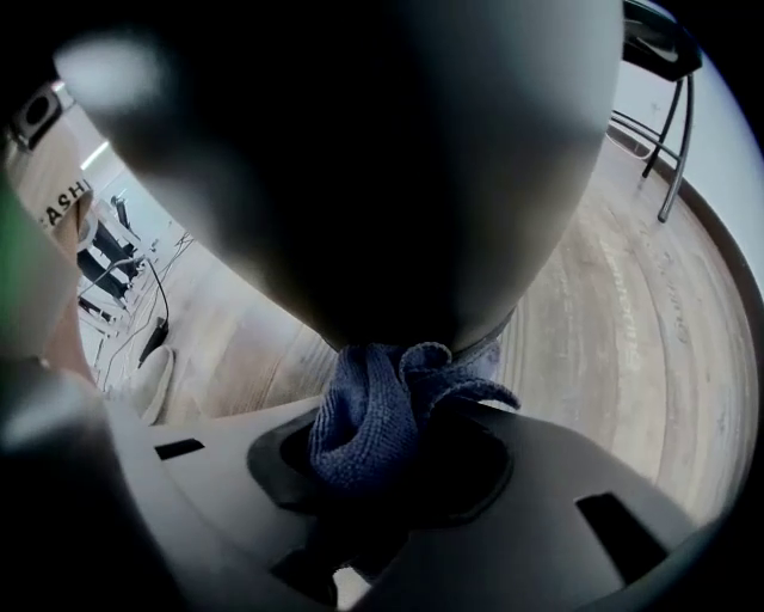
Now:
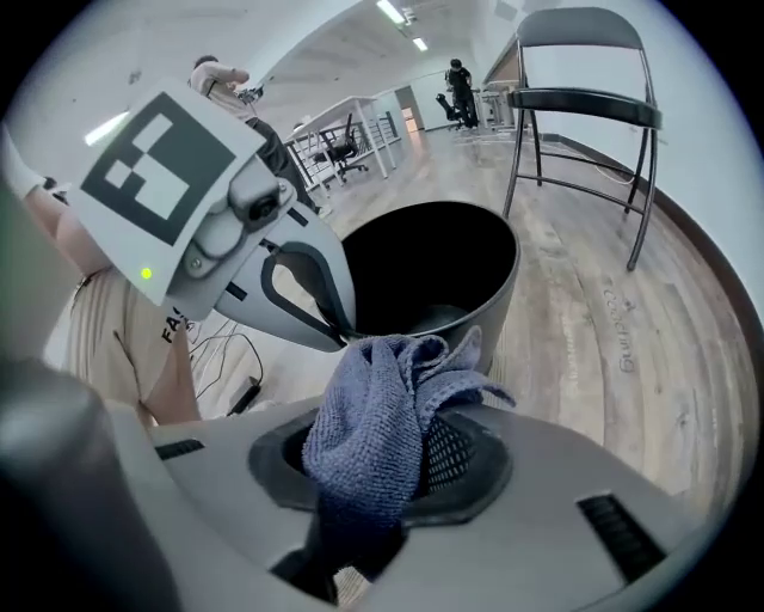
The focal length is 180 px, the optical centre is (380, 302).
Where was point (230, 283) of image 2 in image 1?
moved
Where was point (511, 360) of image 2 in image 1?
[535, 289]
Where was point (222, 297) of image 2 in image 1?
moved
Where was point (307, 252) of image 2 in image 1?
moved
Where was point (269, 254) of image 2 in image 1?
moved
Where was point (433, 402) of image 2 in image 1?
on the gripper
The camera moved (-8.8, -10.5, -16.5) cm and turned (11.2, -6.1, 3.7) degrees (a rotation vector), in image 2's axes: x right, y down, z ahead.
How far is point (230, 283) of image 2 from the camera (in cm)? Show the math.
Match in image 1: it moved, so can't triangulate
Depth ≈ 9.0 cm
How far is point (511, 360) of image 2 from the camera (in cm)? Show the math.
Match in image 1: (535, 289)
Lens distortion: too large to triangulate
Depth ≈ 28.8 cm
